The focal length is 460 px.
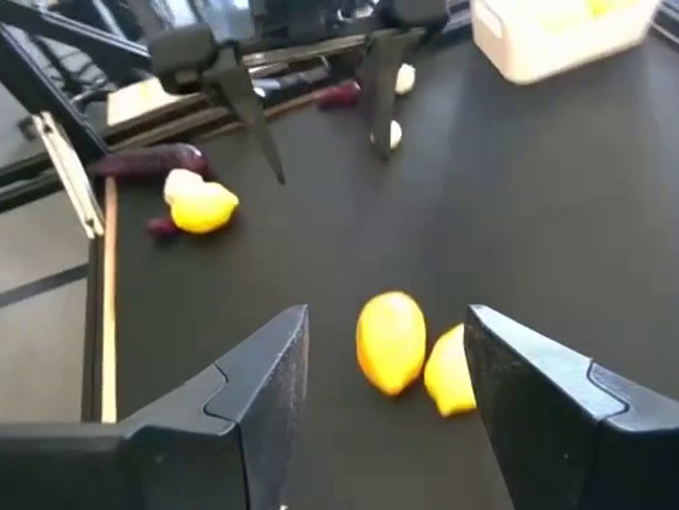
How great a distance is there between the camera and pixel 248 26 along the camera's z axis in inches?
11.74

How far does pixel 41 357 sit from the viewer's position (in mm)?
1559

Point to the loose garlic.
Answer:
(406, 80)

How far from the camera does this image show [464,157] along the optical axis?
509 millimetres

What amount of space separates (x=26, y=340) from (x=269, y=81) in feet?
4.906

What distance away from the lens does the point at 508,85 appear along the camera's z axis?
0.562m

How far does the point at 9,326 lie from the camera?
167.9 cm

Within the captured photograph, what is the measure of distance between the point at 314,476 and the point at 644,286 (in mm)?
315

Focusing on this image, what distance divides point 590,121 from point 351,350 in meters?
0.366

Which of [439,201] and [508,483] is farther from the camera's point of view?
[439,201]

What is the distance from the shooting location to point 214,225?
518mm

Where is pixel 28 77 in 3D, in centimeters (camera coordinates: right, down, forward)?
(-34.6, -19.8, 52.0)

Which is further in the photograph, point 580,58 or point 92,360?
point 580,58

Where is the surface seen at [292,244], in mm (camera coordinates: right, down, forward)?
(-50, -11, 494)

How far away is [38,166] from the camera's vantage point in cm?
66.3

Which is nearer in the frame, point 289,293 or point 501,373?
point 501,373

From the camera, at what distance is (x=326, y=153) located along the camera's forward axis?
565 millimetres

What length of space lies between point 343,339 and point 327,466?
0.108 m
